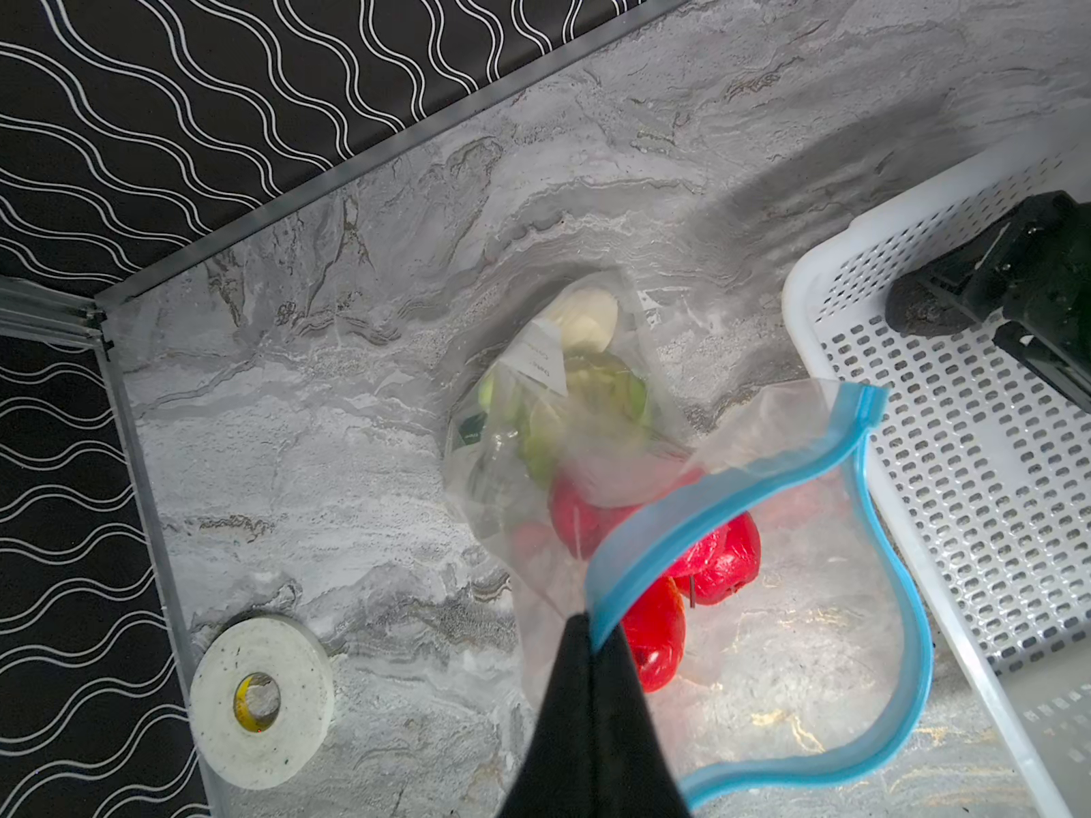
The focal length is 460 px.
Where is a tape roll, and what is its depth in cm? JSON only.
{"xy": [258, 748], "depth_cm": 36.5}
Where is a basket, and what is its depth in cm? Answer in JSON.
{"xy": [1081, 532], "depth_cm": 33.0}
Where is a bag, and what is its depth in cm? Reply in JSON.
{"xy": [808, 643], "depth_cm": 34.4}
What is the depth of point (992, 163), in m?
0.272
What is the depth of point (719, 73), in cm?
41.2
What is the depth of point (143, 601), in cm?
43.7
